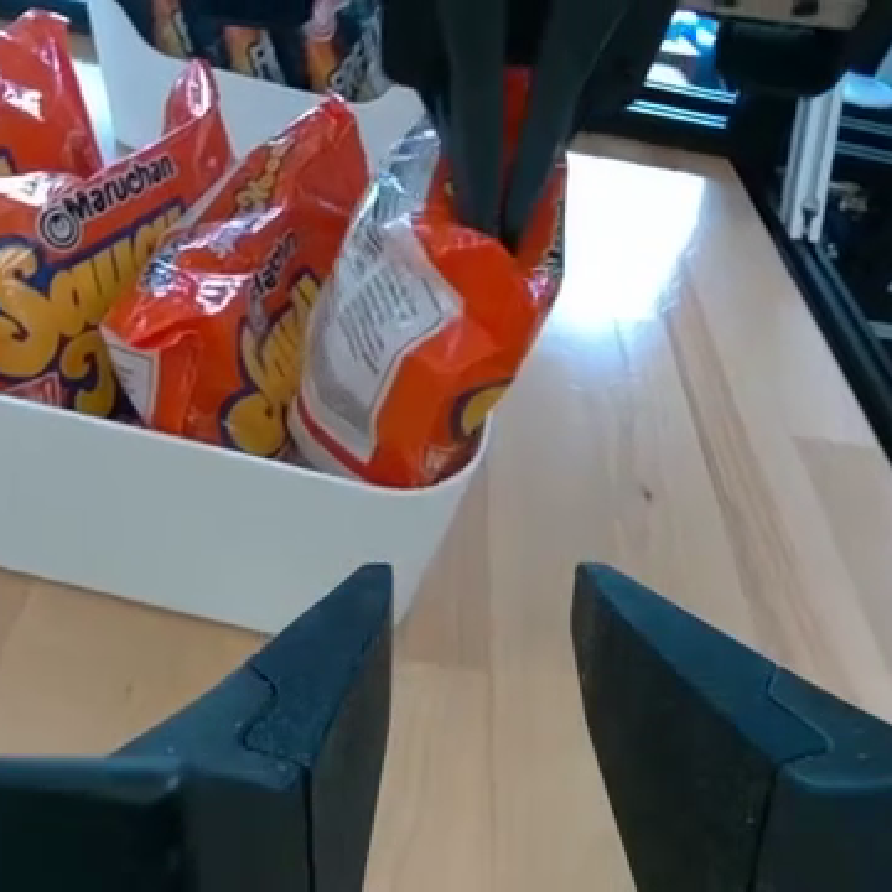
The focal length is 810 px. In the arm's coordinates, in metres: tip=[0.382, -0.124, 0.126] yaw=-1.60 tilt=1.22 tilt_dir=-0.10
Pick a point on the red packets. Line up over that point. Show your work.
Red packets: pixel (30, 224)
Spot straight below the gripper: below the picture
Offset right in the picture ≈ -0.104 m
Offset up in the picture ≈ 0.122 m
Picture right, in the arm's axes = (cos(yaw), sin(yaw)) = (cos(-1.60), sin(-1.60)) = (-0.029, -1.000)
Picture up, in the arm's axes = (-sin(yaw), cos(yaw)) = (1.000, -0.029)
Move = offset right * picture right + offset up * picture up = -0.104 * (-0.029, -1.000) + 0.122 * (1.000, -0.029) = (0.125, 0.100) m
Goal = tip + move = (0.382, -0.124) + (0.125, 0.100) = (0.507, -0.024) m
Length of the move = sqrt(0.125^2 + 0.100^2) = 0.160 m
Lined up already (within 0.02 m)? 0.160 >= 0.02, so no
